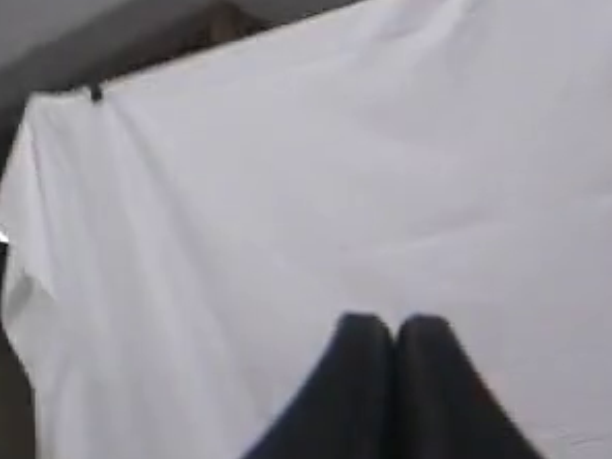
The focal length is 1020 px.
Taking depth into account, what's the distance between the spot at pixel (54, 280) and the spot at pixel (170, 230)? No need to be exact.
16 cm.
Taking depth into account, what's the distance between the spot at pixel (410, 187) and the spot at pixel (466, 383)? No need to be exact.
95 cm.
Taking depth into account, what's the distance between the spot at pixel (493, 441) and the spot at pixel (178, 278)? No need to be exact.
109 cm.
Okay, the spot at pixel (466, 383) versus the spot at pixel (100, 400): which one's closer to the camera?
The spot at pixel (466, 383).
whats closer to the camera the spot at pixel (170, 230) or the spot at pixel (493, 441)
The spot at pixel (493, 441).
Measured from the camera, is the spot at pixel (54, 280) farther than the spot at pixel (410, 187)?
Yes.
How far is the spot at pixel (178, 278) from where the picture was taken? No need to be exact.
117 cm.
